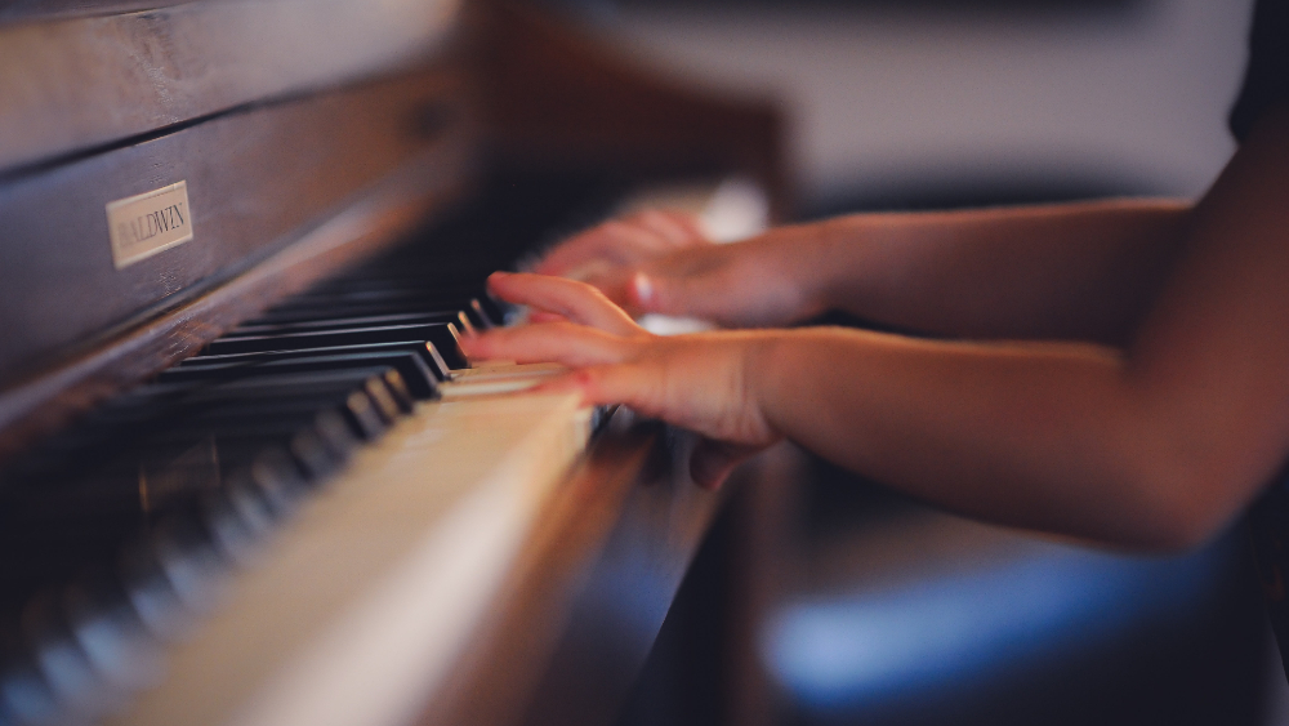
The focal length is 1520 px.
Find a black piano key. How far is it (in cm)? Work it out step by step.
Position in the image: (310, 364)
Opposite edges: (160, 374), (436, 377)
Apparent size = √((436 − 160)² + (377 − 374)²) = 276 px
Physical size ≈ 8.9 cm
Distance from the camera = focal length × physical size / apparent size = 1520 × 8.9 / 276 = 49.0 cm
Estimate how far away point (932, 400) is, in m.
0.496
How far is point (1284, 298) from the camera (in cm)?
46.6
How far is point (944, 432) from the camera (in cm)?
49.3
